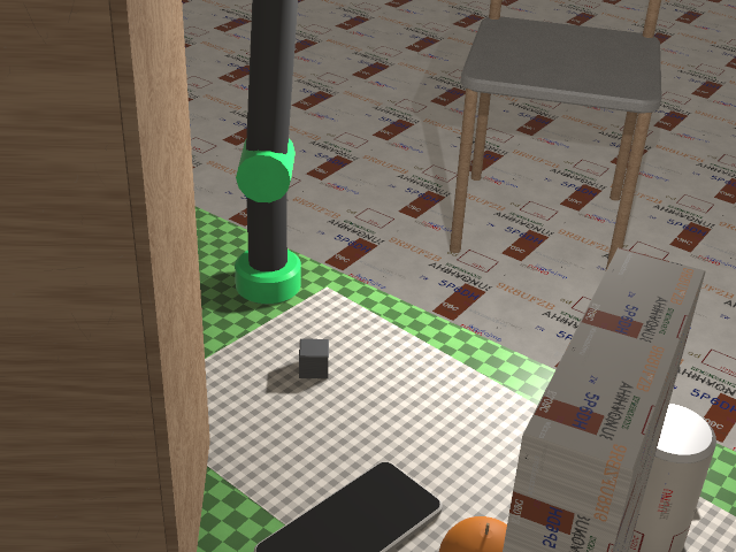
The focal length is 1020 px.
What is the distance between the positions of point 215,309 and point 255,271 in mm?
59

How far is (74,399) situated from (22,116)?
18.9 cm

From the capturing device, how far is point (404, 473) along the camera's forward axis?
0.895 m

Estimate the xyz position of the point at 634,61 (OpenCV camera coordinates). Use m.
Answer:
(0.618, -0.498, 2.371)

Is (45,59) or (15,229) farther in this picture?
(15,229)

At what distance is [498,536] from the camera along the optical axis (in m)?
0.771

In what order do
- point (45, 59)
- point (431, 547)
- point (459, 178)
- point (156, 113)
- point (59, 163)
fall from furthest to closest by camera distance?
point (459, 178), point (431, 547), point (156, 113), point (59, 163), point (45, 59)

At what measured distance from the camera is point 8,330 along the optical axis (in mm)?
591

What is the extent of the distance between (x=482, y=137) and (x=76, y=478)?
2.201 m

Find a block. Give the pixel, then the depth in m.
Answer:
(313, 358), 0.991 m

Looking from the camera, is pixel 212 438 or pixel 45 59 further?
pixel 212 438

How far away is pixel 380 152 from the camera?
293.5 cm

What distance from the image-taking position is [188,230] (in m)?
0.745

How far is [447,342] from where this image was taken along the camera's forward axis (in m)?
1.065

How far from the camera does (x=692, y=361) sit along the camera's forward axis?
219.8 centimetres

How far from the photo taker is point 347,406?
976mm

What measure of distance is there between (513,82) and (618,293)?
1692mm

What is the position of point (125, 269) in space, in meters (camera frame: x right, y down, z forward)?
(-0.135, -0.004, 0.571)
